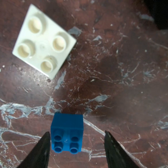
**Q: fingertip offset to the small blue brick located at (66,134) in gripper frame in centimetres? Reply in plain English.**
The small blue brick located at (66,134) is 1.0 cm to the left, 0.5 cm up and 0.2 cm back.

